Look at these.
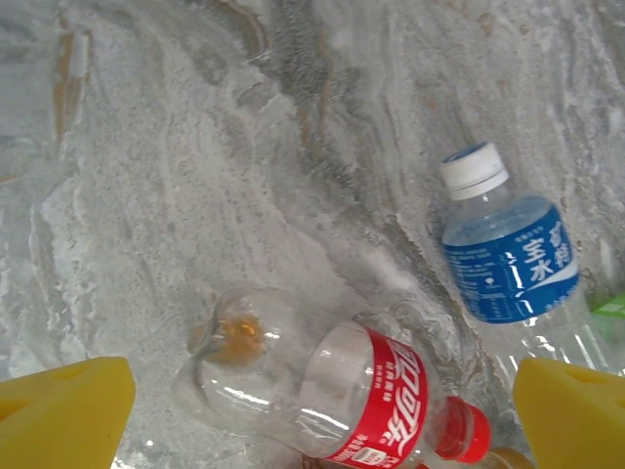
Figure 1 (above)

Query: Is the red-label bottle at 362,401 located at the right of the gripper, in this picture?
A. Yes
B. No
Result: A. Yes
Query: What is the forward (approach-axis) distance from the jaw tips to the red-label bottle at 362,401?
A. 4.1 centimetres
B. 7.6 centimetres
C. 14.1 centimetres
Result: A. 4.1 centimetres
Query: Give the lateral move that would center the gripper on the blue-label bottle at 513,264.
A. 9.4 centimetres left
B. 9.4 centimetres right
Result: B. 9.4 centimetres right
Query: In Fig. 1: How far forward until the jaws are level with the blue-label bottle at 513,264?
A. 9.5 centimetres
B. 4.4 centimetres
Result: A. 9.5 centimetres
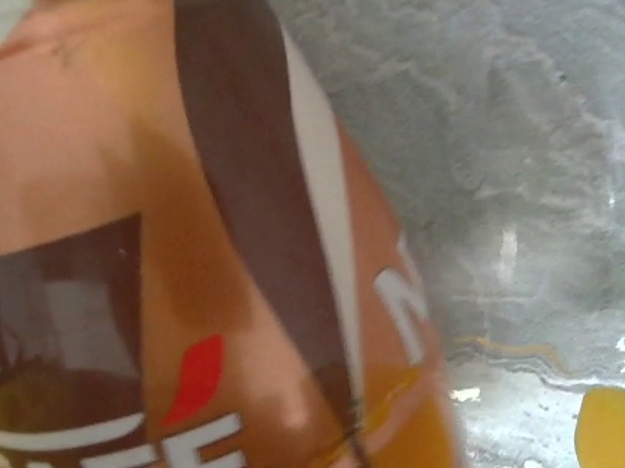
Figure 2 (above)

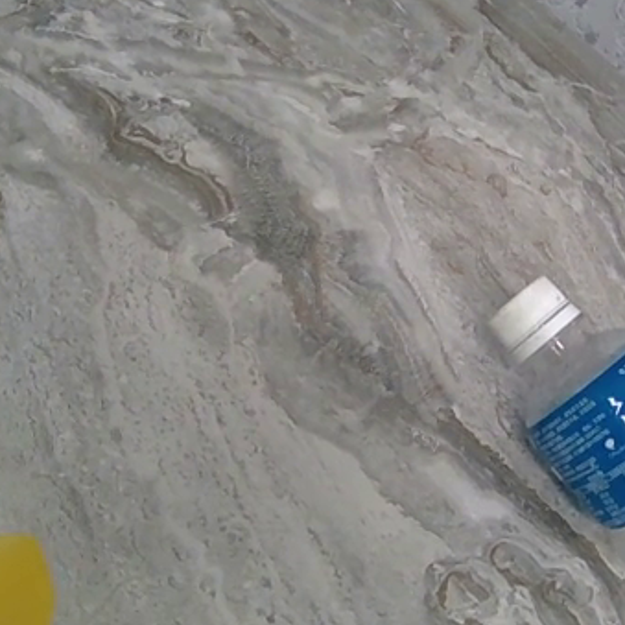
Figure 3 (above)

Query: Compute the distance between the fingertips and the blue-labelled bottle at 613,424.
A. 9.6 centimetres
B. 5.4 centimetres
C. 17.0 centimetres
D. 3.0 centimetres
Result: C. 17.0 centimetres
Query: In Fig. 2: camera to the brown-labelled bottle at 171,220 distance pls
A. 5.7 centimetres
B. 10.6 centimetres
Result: A. 5.7 centimetres
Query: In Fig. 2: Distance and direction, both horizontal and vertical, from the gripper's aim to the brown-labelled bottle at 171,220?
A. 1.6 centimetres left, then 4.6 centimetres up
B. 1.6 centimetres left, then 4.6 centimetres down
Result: A. 1.6 centimetres left, then 4.6 centimetres up
